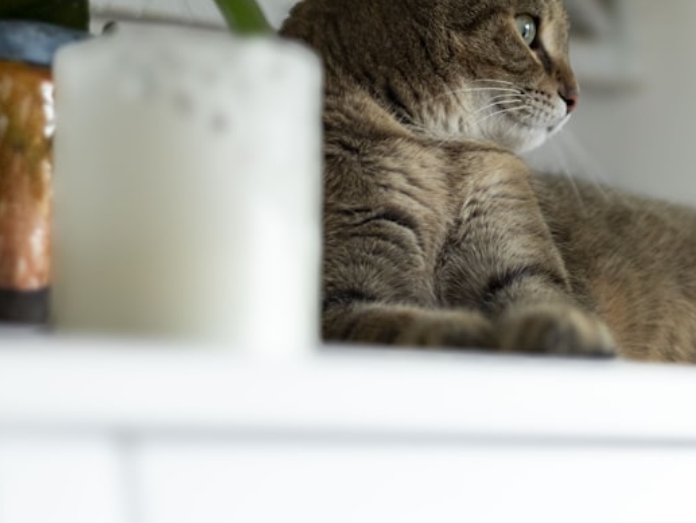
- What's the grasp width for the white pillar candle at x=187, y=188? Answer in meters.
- Looks like 0.103 m.
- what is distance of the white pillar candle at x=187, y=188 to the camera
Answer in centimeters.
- Close to 82.5 cm.
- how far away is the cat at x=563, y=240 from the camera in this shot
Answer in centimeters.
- That's 108.2 cm.
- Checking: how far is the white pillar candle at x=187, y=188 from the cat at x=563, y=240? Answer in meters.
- Just about 0.294 m.
